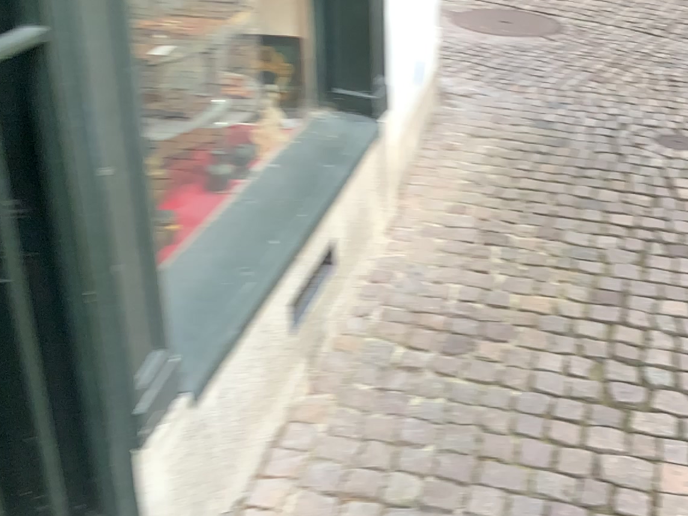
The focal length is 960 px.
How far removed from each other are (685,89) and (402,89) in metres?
1.70

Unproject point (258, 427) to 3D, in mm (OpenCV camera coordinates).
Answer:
(-190, 376, 2157)

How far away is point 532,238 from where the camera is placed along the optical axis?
3.25 metres

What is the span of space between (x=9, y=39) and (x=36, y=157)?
0.78ft

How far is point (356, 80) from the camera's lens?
9.99 feet

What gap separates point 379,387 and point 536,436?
16.7 inches

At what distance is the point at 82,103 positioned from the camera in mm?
1359

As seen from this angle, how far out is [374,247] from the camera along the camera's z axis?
314 cm

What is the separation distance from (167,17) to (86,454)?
1417 millimetres

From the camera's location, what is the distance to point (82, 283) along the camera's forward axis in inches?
57.3

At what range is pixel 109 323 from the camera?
1484 mm

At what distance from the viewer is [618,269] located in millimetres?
3050

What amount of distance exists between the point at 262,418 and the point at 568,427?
0.74 meters

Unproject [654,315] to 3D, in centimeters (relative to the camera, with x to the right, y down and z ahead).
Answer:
(92, 17, 279)

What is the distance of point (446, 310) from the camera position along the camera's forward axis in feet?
9.22

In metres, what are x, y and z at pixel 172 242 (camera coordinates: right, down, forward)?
(-0.40, -0.04, 2.28)

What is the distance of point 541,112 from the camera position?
4.43m
